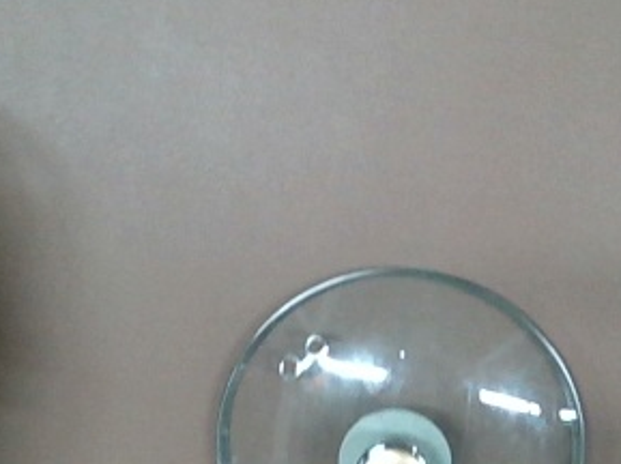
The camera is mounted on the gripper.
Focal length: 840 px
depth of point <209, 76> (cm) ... 54
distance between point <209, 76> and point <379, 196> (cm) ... 13
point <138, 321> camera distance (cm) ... 55
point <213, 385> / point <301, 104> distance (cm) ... 19
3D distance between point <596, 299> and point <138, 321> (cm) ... 30
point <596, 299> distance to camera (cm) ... 52
